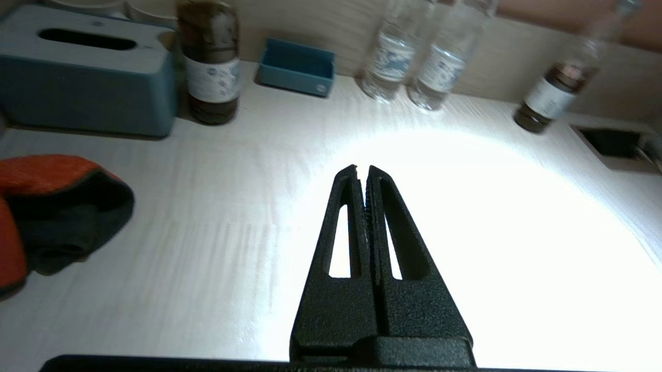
Distance of the cloth located at 57,206 from the lens?
Options: 19cm | 28cm
28cm
What distance is the spot at pixel 138,244 from the camera at?
Options: 20cm | 31cm | 13cm | 49cm
31cm
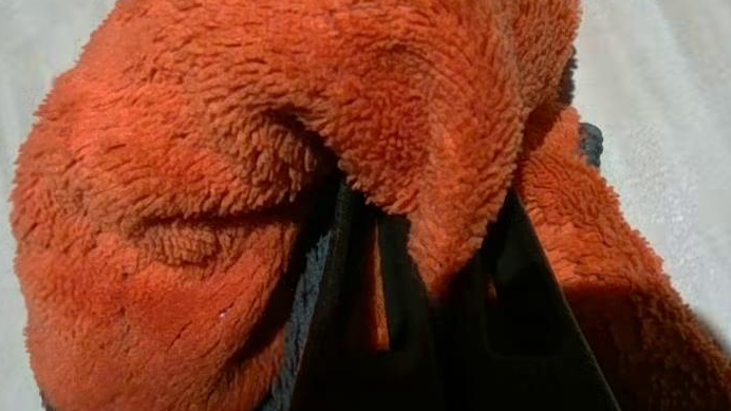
Distance of the spot at pixel 660,69 from the lens?
Options: 9cm | 6cm | 14cm
14cm
What distance is the spot at pixel 706,14 from the camera at?
Options: 14cm | 26cm | 50cm | 96cm
14cm
